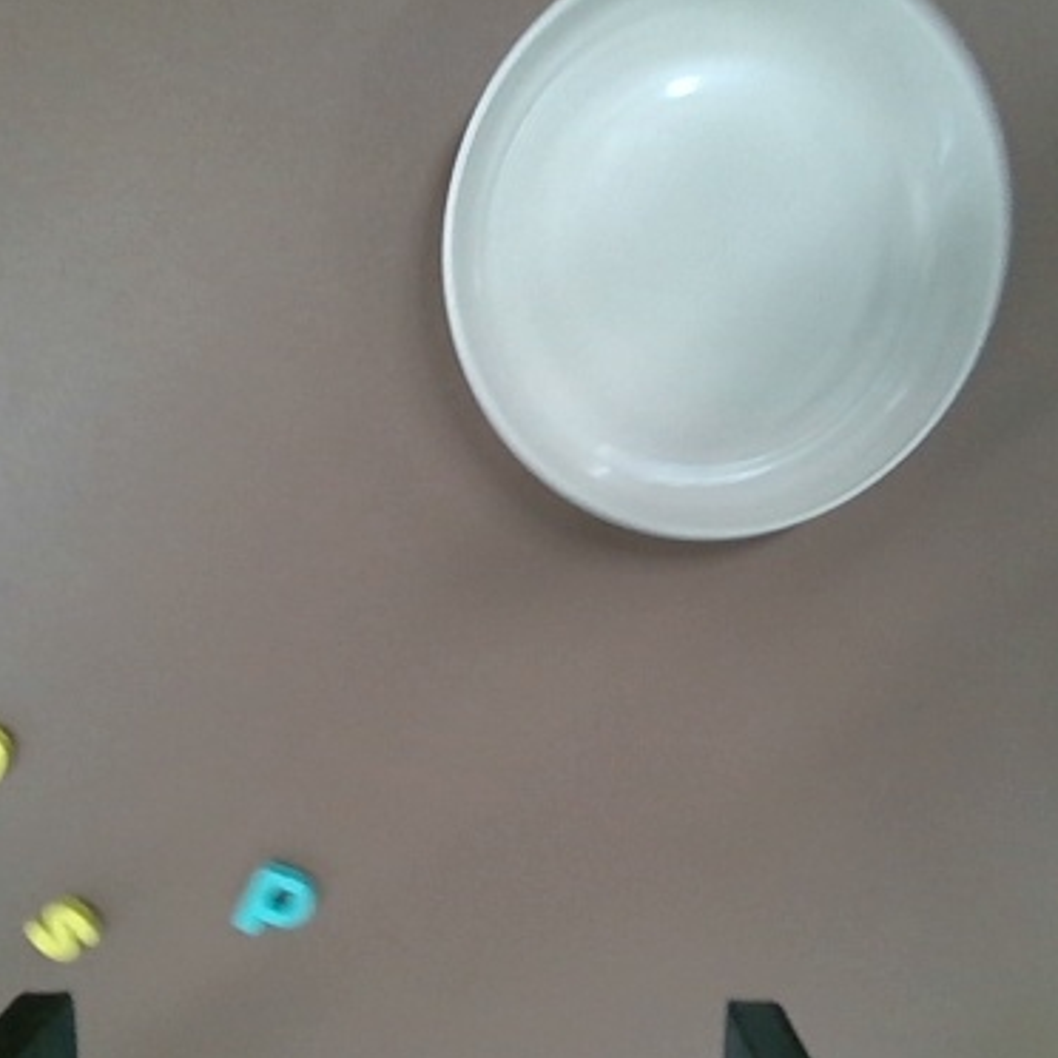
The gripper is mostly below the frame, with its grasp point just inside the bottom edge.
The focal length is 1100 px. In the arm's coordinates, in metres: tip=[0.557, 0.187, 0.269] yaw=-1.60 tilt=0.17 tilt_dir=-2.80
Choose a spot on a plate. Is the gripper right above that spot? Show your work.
Plate: pixel (732, 209)
Going straight down, the gripper lands at: (402, 590)
Offset right in the picture ≈ 0.122 m
Offset up in the picture ≈ 0.139 m
Picture right, in the arm's axes = (cos(yaw), sin(yaw)) = (cos(-1.60), sin(-1.60)) = (-0.029, -1.000)
Picture up, in the arm's axes = (-sin(yaw), cos(yaw)) = (1.000, -0.029)
Move = offset right × picture right + offset up × picture up = 0.122 × (-0.029, -1.000) + 0.139 × (1.000, -0.029) = (0.135, -0.126) m
New position = tip + move = (0.557, 0.187) + (0.135, -0.126) = (0.692, 0.061) m
Distance to move = √(0.135² + (-0.126)²) = 0.185 m
Lined up (within 0.02 m)? 0.185 ≥ 0.02, so no
